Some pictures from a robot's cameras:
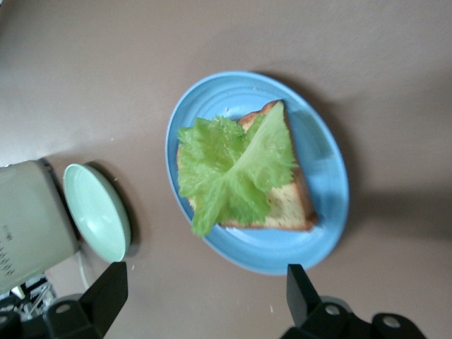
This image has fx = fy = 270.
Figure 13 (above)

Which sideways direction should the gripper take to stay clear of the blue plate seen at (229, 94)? left
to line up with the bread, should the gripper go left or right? right
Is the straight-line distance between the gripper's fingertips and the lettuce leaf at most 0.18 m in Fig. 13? yep
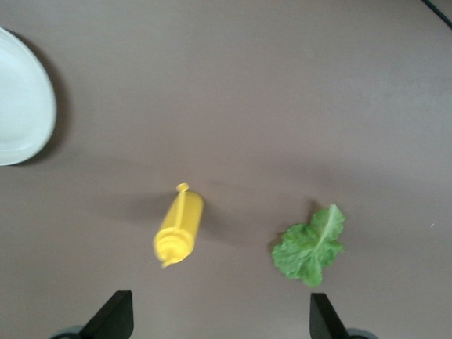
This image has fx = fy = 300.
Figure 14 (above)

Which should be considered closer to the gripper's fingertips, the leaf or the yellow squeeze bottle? yellow squeeze bottle
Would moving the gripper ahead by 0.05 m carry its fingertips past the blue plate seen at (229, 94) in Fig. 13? nope
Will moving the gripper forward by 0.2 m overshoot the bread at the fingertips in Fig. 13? yep
